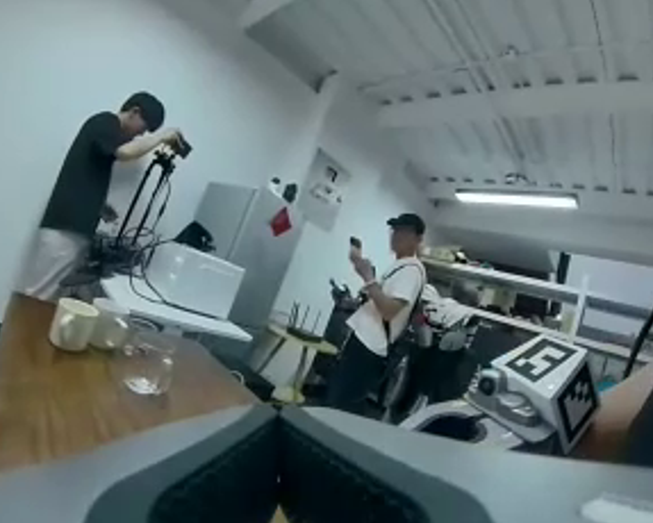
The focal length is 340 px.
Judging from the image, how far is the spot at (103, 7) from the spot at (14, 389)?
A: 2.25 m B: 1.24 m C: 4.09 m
A
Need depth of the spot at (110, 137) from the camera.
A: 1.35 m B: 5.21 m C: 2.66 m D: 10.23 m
A
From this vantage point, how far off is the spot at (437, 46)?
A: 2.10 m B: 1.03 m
A
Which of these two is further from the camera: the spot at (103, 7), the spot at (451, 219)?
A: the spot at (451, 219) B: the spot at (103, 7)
A
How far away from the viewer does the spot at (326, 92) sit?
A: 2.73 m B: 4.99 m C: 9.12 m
A
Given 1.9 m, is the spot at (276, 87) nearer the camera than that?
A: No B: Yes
A
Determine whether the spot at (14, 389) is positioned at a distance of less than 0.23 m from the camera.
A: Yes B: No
B
